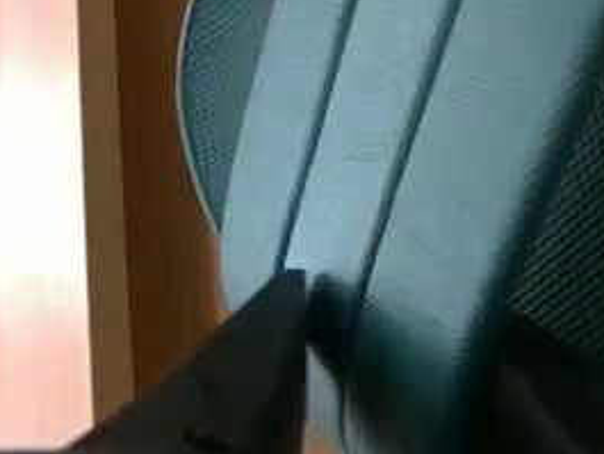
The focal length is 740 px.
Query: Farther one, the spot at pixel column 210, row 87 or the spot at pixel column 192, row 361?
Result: The spot at pixel column 210, row 87 is deeper.
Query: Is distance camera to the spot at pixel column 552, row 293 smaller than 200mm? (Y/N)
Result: Y.
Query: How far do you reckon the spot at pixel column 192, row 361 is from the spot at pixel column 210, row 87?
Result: Around 84mm.
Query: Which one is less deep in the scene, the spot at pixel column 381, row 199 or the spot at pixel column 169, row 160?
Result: Closer: the spot at pixel column 381, row 199
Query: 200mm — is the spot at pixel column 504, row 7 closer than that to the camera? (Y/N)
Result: Y.
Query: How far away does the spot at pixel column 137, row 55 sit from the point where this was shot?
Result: The camera is 251mm from the spot at pixel column 137, row 55.
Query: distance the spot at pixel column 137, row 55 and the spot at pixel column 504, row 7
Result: Roughly 193mm in a straight line.
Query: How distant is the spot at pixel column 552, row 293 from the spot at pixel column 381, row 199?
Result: Roughly 24mm in a straight line.
